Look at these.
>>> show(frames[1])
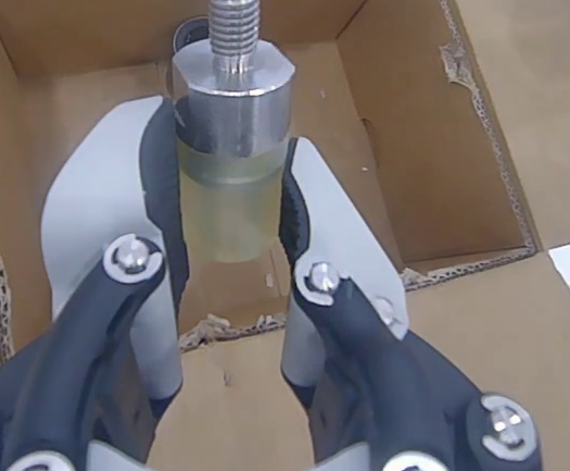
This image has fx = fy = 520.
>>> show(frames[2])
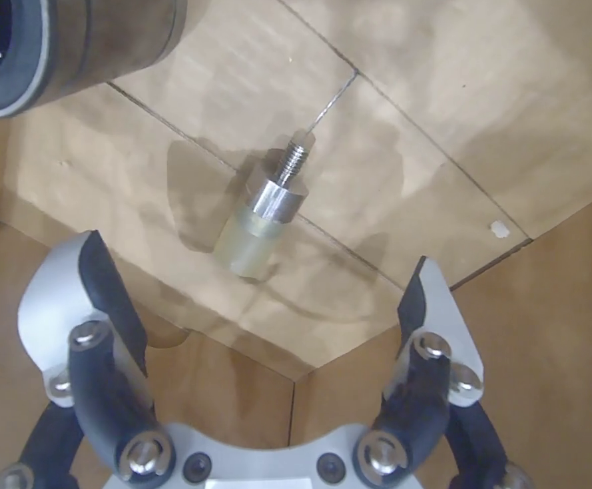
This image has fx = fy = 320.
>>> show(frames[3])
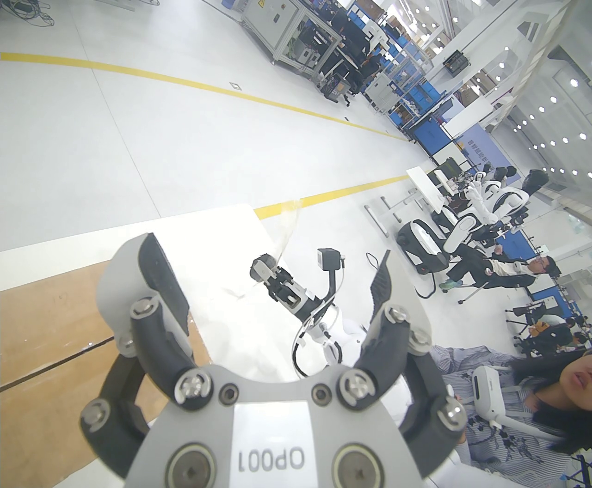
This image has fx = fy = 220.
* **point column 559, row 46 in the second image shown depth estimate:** 10.9 centimetres
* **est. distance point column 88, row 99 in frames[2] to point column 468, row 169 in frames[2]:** 16.8 centimetres
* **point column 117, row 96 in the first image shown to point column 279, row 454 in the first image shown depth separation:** 16.6 centimetres
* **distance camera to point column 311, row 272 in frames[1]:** 9.9 centimetres
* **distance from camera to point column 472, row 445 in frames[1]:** 7.8 centimetres
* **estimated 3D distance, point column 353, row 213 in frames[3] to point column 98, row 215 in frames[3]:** 238.3 centimetres
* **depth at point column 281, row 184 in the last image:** 210.5 centimetres
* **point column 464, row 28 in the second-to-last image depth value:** 10.9 centimetres
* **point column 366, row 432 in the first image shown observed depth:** 7.9 centimetres
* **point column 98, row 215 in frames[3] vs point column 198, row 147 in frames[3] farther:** Point column 198, row 147 in frames[3]
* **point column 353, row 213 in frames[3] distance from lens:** 264.6 centimetres
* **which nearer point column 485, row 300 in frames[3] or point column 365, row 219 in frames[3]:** Point column 365, row 219 in frames[3]
